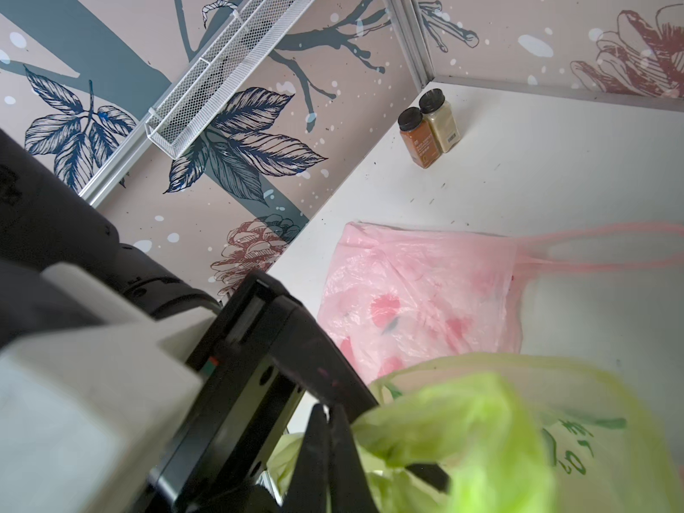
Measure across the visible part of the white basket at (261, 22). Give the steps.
True span: about 8.8 cm
Edges: (206, 49), (244, 80)
Span in the image = sqrt((244 - 206)^2 + (80 - 49)^2) = 49 px
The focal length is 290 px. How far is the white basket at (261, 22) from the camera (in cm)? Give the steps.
Distance from the camera = focal length * true span / span in the image = 290 * 8.8 / 49 = 52.1 cm
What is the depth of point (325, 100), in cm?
67.0
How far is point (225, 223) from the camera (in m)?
0.696
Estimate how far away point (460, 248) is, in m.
0.454
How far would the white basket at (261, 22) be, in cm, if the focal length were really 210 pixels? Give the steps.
Distance from the camera = focal length * true span / span in the image = 210 * 8.8 / 49 = 37.7 cm
